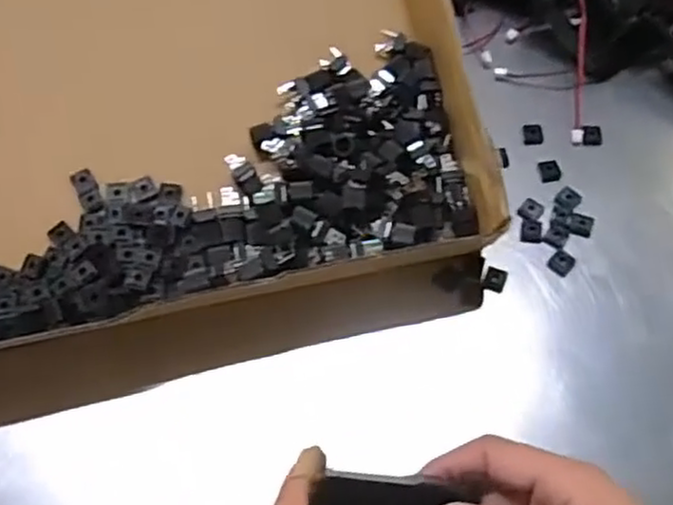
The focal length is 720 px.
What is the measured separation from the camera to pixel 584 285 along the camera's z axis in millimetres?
428

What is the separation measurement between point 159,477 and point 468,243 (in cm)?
21.8

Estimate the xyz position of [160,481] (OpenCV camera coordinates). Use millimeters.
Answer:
(-99, 129, 402)

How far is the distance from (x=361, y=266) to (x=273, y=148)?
9.5 cm

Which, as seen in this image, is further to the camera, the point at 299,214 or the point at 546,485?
the point at 299,214

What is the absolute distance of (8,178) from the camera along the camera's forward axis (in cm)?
59.7

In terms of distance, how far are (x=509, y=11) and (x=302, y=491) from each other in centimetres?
38.8

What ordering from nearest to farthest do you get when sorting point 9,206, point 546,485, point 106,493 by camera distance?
point 546,485 → point 106,493 → point 9,206

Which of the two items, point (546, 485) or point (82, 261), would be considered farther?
point (82, 261)

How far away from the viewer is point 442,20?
0.430m

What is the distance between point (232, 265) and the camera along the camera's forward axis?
0.401 metres

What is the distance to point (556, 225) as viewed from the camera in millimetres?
444

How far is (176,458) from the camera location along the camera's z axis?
1.339 ft

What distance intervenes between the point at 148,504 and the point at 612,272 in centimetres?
29.9

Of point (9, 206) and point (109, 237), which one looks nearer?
point (109, 237)

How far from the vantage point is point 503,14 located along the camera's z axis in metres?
0.529

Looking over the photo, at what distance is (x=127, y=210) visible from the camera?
42.5 cm

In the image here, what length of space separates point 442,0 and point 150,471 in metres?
0.323

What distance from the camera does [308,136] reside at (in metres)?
0.430

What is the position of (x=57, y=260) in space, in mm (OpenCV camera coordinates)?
(-160, 5, 412)

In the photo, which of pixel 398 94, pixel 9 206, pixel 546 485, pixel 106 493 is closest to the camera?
pixel 546 485

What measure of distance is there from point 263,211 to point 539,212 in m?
0.173

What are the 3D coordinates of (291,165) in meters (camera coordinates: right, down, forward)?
(-0.026, -0.050, 0.414)
